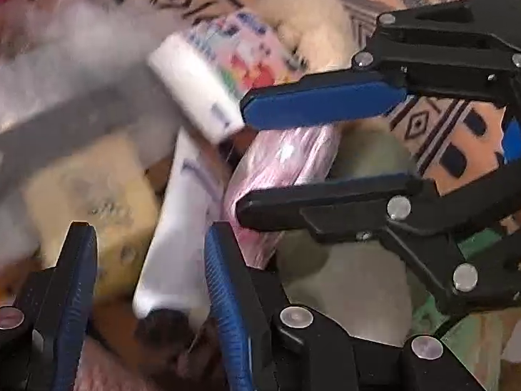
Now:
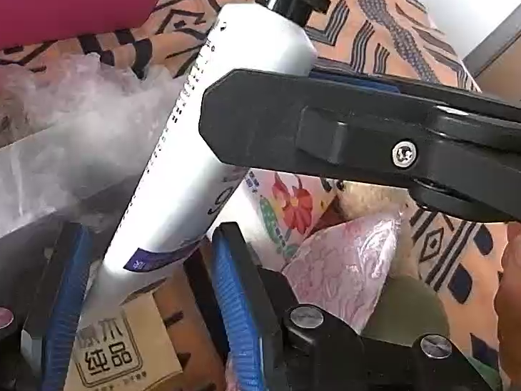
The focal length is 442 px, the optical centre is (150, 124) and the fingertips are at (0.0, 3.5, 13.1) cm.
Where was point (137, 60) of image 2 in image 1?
out of view
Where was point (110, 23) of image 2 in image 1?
out of view
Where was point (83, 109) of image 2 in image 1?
[74, 26]
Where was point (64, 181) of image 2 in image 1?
[64, 79]
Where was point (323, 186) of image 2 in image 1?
[287, 65]
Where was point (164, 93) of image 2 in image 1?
[141, 12]
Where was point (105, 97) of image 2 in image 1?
[91, 17]
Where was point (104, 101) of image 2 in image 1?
[91, 20]
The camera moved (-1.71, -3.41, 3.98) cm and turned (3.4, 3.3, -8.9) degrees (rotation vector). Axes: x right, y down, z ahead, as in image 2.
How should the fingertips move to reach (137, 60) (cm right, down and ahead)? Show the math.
In image 1: out of view, so can't triangulate
Depth ≈ 20.3 cm
Right of the camera = (x − centre x) × depth ÷ focal length = (137 − 150) × 20.3 ÷ 442 = -0.6 cm
Down from the camera = (y − centre y) × depth ÷ focal length = (60 − 124) × 20.3 ÷ 442 = -2.9 cm
From the fingertips = (right, down, depth) − fingertips = (-0.6, -2.9, 20.3) − (0.0, 3.5, 13.1) = (-0.6, -6.4, 7.2) cm
Between the fingers? no
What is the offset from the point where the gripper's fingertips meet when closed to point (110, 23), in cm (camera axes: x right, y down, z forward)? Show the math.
In image 1: out of view, so can't triangulate
Depth ≈ 22.2 cm
Right of the camera = (x − centre x) × depth ÷ focal length = (110 − 150) × 22.2 ÷ 442 = -2.0 cm
Down from the camera = (y − centre y) × depth ÷ focal length = (23 − 124) × 22.2 ÷ 442 = -5.1 cm
From the fingertips = (right, down, depth) − fingertips = (-2.0, -5.1, 22.2) − (0.0, 3.5, 13.1) = (-2.0, -8.6, 9.1) cm
Between the fingers? no
